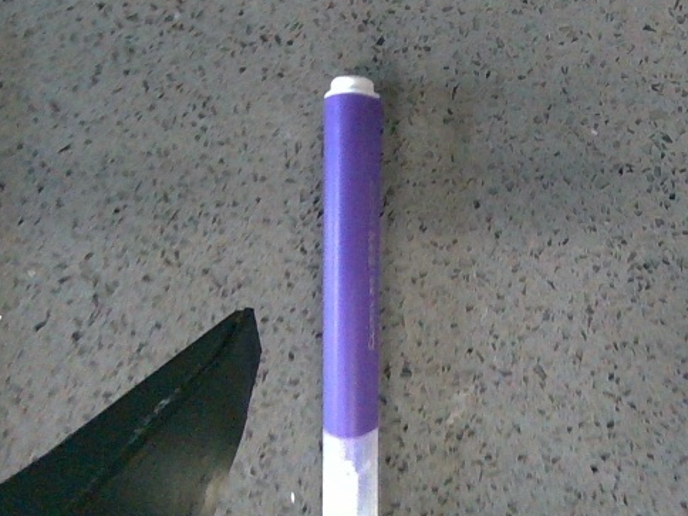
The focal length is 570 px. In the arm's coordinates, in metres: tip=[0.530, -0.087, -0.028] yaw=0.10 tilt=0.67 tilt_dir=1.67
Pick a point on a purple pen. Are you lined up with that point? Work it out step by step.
Purple pen: at (353, 265)
Where the gripper would land, going straight down: (457, 320)
Gap right in the picture: about -0.029 m
Gap up in the picture: about 0.014 m
Picture right, in the arm's axes = (cos(yaw), sin(yaw)) = (cos(0.10), sin(0.10)) = (0.995, 0.100)
Picture up, in the arm's axes = (-sin(yaw), cos(yaw)) = (-0.100, 0.995)
Move = gap right * picture right + gap up * picture up = -0.029 * (0.995, 0.100) + 0.014 * (-0.100, 0.995) = (-0.030, 0.011) m
New position = tip + move = (0.530, -0.087) + (-0.030, 0.011) = (0.500, -0.076) m
Length of the move = sqrt((-0.030)^2 + 0.011^2) = 0.032 m
Lined up (within 0.02 m)? 0.032 >= 0.02, so no
